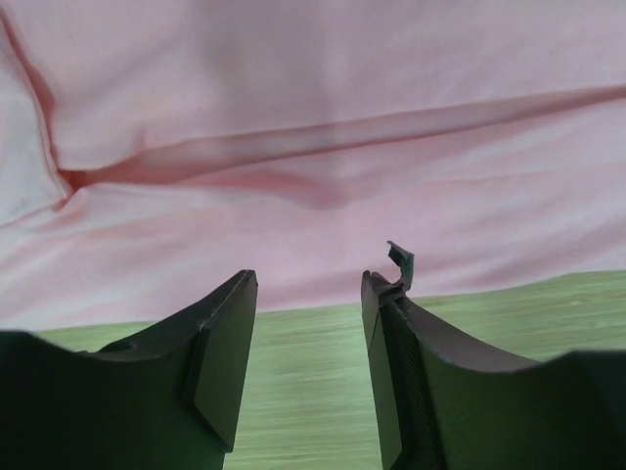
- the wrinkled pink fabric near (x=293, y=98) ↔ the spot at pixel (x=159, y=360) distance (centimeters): 13
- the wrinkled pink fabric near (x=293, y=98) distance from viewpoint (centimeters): 16
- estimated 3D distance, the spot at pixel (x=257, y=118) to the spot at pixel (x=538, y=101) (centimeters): 12
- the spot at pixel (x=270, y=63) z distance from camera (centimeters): 16
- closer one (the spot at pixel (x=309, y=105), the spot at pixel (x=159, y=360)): spot at pixel (x=159, y=360)
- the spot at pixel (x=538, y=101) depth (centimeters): 16
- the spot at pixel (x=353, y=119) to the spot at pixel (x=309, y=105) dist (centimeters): 2
